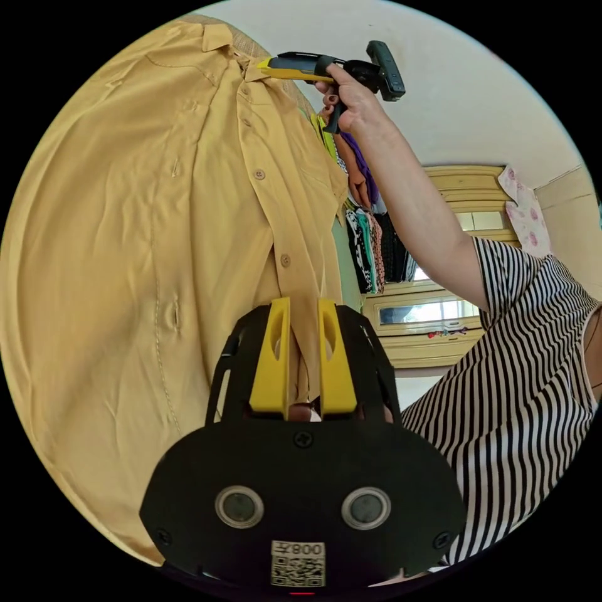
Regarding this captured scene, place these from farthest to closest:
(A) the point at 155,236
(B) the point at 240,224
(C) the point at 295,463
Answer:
(B) the point at 240,224 > (A) the point at 155,236 > (C) the point at 295,463

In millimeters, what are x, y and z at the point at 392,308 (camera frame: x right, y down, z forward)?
(845, 13, 1537)

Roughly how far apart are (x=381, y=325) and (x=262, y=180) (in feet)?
5.497

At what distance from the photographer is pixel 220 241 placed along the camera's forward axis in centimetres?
13.0

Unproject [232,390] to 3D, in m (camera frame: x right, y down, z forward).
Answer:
(-0.030, 0.035, 0.066)

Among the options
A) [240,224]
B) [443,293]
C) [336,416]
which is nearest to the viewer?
[336,416]

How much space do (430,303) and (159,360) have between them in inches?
71.40

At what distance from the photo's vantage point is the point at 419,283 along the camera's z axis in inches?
54.26

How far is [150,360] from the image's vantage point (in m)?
0.075

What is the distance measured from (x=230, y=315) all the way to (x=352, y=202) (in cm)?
76.2

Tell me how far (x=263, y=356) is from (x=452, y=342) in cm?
195.6

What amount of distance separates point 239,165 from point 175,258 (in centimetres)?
13.8

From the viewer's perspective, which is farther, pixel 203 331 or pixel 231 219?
pixel 231 219

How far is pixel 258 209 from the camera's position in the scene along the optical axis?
16.9 cm

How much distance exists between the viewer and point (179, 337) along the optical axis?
0.091 meters

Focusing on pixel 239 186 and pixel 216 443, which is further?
pixel 239 186

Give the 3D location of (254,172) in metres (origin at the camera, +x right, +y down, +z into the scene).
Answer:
(-0.056, -0.155, 0.163)

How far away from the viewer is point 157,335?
0.080 meters

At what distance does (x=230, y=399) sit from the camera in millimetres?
63

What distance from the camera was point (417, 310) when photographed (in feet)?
4.743

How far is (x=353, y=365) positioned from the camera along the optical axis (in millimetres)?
77

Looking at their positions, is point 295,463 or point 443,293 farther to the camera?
point 443,293

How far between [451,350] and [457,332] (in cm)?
20.9
